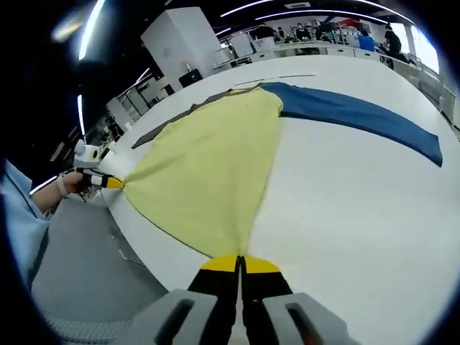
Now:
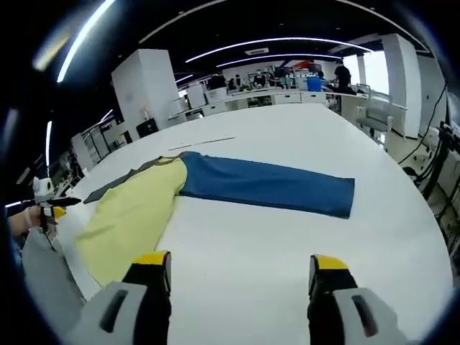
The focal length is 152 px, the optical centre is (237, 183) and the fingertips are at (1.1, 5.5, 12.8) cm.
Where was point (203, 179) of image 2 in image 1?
[305, 103]
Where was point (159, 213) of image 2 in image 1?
[263, 132]
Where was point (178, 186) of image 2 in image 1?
[278, 108]
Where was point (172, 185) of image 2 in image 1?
[269, 107]
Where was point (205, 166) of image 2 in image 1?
[300, 93]
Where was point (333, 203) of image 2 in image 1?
[430, 150]
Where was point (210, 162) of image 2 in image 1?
[303, 90]
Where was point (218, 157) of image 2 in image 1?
[308, 88]
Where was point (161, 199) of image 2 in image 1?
[258, 120]
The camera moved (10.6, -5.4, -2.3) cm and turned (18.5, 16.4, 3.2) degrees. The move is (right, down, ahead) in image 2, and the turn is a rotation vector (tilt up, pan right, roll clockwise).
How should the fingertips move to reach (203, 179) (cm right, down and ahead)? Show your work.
Same point in image 1: (305, 103)
Lens distortion: too large to triangulate
Depth by eye ≈ 29.8 cm
Right of the camera = (x - centre x) * depth / focal length = (203 - 237) * 29.8 / 152 = -6.7 cm
Down from the camera = (y - centre y) * depth / focal length = (179 - 183) * 29.8 / 152 = -0.8 cm
From the fingertips = (right, down, depth) - fingertips = (-6.7, -0.8, 29.8) - (1.1, 5.5, 12.8) = (-7.8, -6.3, 17.0) cm
Is that point where the fingertips would close? no
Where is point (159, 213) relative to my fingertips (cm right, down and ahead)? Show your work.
Same point in image 1: (263, 132)
Lens distortion: too large to triangulate
Depth by eye ≈ 23.3 cm
Right of the camera ≈ -13.3 cm
Down from the camera ≈ 5.1 cm
From the fingertips = (right, down, depth) - fingertips = (-13.3, 5.1, 23.3) - (1.1, 5.5, 12.8) = (-14.4, -0.4, 10.5) cm
Is that point where the fingertips would close? no
